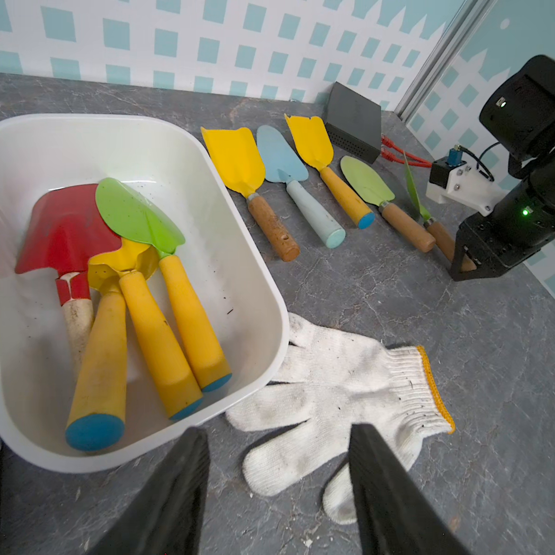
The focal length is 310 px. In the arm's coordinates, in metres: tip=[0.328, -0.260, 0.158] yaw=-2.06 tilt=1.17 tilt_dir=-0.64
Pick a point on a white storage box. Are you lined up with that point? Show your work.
White storage box: at (124, 144)
Going straight down, the gripper lands at: (200, 490)
Error right in the picture ≈ -0.111 m
Error up in the picture ≈ 0.236 m
Picture right, in the arm's axes = (cos(yaw), sin(yaw)) = (cos(-2.06), sin(-2.06)) = (-0.470, -0.883)
Picture up, in the arm's axes = (-sin(yaw), cos(yaw)) = (0.883, -0.470)
Move = error right · picture right + error up · picture up = -0.111 · (-0.470, -0.883) + 0.236 · (0.883, -0.470) = (0.261, -0.013) m
Target = tip + move = (0.328, -0.260) + (0.261, -0.013) = (0.589, -0.273) m
Distance to move = √(0.261² + (-0.013)²) = 0.261 m
Lined up (within 0.02 m)? 0.261 ≥ 0.02, so no
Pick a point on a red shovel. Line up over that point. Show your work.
Red shovel: at (66, 230)
Going straight down, the gripper lands at: (200, 490)
Error right in the picture ≈ -0.125 m
Error up in the picture ≈ 0.144 m
Picture right, in the arm's axes = (cos(yaw), sin(yaw)) = (cos(-2.06), sin(-2.06)) = (-0.470, -0.883)
Picture up, in the arm's axes = (-sin(yaw), cos(yaw)) = (0.883, -0.470)
Move = error right · picture right + error up · picture up = -0.125 · (-0.470, -0.883) + 0.144 · (0.883, -0.470) = (0.186, 0.043) m
Target = tip + move = (0.328, -0.260) + (0.186, 0.043) = (0.514, -0.217) m
Distance to move = √(0.186² + 0.043²) = 0.191 m
Lined up before the move (within 0.02 m)? 0.191 ≥ 0.02, so no
